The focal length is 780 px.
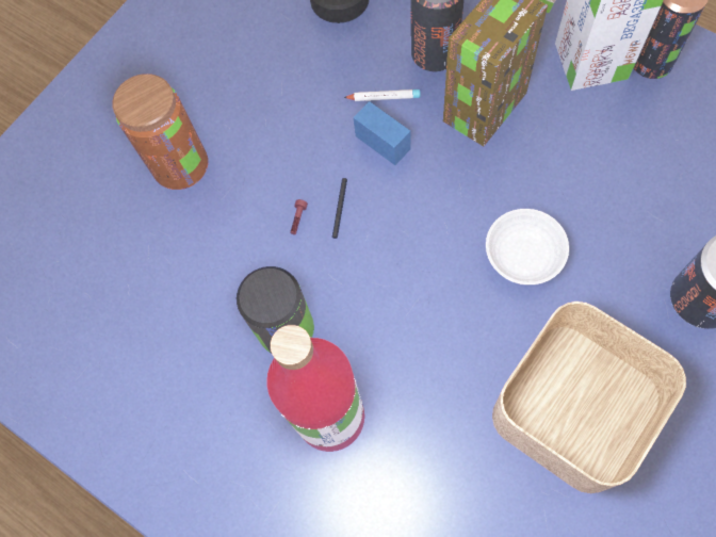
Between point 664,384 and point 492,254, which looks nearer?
point 664,384

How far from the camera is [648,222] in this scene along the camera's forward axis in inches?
36.09

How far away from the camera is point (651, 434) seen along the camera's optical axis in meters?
0.77

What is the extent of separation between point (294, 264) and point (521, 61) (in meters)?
0.35

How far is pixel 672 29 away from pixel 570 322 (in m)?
0.36

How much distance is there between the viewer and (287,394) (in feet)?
2.14

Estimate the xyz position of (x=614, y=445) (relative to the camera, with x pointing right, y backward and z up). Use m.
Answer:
(0.272, -0.826, -0.188)

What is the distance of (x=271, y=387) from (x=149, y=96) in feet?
1.20

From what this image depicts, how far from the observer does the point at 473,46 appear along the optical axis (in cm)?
81.9

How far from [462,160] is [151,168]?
376 mm

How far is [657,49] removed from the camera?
3.048ft

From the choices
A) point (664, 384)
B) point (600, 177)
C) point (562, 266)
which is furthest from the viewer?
point (600, 177)

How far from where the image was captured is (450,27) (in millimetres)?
925

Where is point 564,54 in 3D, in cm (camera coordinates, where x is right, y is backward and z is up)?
(26.1, -98.5, 27.0)

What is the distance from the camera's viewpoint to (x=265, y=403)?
0.87m

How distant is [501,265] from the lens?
35.38 inches

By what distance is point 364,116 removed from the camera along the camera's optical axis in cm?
94.0

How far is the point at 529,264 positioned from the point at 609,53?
272mm

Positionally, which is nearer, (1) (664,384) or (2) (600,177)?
(1) (664,384)

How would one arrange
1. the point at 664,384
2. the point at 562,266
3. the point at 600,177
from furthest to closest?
the point at 600,177, the point at 562,266, the point at 664,384

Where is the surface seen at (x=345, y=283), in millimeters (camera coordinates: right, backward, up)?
(-14, -914, -18)

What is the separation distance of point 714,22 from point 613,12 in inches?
47.83
